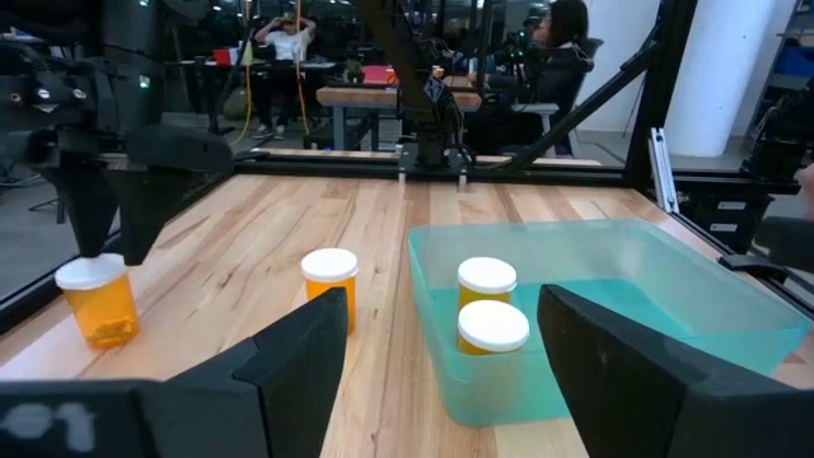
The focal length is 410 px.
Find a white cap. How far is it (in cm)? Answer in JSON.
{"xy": [492, 325], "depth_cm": 27.0}
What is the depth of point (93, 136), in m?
0.28
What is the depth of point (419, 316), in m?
0.39
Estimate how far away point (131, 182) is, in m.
0.28
